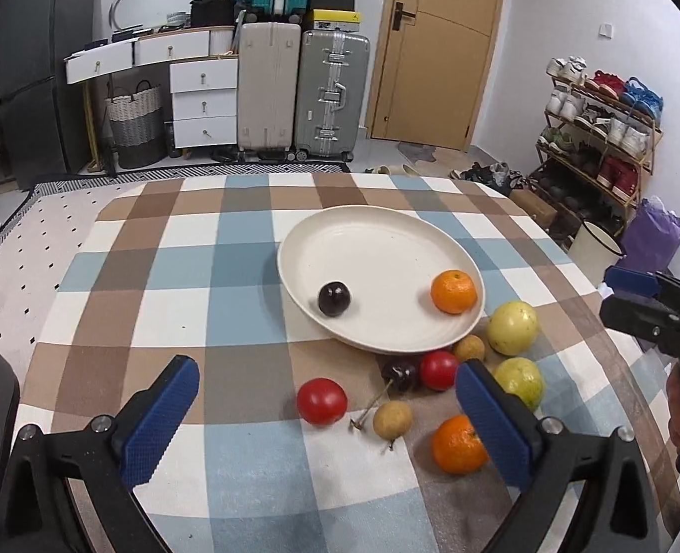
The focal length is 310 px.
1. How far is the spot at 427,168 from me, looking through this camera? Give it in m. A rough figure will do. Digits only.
2.04
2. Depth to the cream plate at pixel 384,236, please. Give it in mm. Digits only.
360
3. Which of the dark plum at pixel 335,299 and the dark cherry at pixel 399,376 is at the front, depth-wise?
dark cherry
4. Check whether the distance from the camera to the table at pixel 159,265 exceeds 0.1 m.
Yes
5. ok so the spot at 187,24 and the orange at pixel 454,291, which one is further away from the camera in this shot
spot at 187,24
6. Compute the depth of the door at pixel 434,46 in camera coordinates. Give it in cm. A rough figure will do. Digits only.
196
